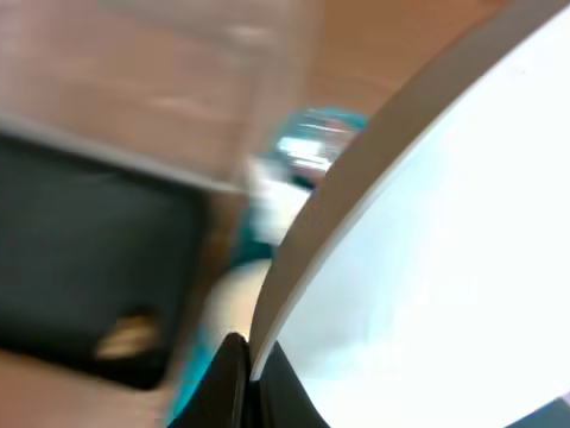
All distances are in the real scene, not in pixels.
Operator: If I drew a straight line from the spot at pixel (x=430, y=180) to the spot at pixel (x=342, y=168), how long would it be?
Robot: around 3.8 cm
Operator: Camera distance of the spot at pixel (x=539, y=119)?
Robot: around 10.0 cm
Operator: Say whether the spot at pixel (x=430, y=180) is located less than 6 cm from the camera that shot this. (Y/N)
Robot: N
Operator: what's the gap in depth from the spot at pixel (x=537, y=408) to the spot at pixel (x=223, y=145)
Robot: around 23.6 cm
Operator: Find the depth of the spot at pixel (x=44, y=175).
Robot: around 35.4 cm
